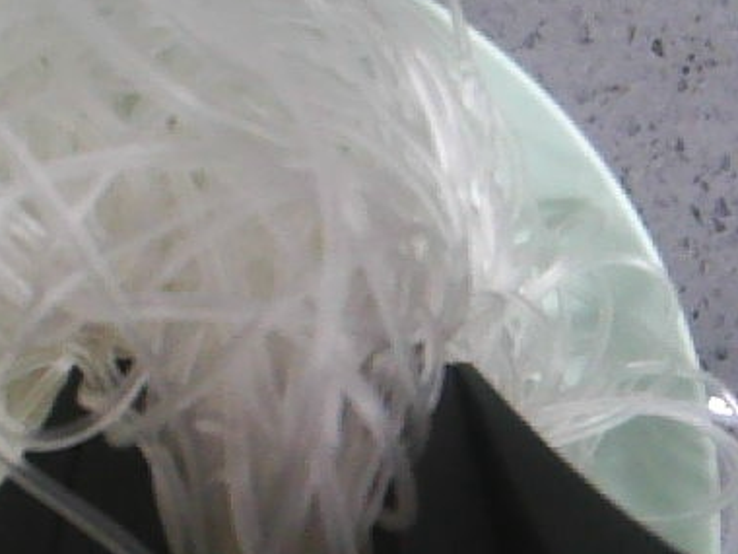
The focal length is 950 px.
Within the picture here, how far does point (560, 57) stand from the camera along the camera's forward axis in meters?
0.173

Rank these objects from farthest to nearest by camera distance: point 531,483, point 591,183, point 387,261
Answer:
point 591,183 > point 387,261 > point 531,483

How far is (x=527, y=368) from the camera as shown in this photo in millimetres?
152

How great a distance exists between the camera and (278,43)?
11.3 centimetres

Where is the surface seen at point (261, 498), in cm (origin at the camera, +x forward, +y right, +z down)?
(9.1, -1.0, 2.1)

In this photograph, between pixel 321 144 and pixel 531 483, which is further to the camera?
pixel 321 144

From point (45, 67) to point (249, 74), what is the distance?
25mm

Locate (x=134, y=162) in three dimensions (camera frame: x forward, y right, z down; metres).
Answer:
(0.105, -0.026, -0.013)

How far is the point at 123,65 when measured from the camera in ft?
0.351

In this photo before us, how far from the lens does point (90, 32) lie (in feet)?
0.358

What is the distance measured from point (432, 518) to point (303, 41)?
0.059 m

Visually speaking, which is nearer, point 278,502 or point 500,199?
point 278,502

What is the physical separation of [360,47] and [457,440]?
0.174 feet

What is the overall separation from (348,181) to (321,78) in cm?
1.5

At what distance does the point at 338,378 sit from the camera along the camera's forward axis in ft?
0.308

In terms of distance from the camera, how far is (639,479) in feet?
0.534

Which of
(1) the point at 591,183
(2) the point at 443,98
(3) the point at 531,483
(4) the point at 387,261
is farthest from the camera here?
(1) the point at 591,183

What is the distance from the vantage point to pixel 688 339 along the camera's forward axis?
0.528 feet

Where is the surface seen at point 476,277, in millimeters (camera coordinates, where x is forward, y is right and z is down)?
(144, 16, 0)

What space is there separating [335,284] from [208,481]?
2.4 cm

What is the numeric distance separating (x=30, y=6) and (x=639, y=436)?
4.53 inches

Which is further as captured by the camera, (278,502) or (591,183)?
(591,183)

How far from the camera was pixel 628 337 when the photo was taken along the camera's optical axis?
6.31 inches
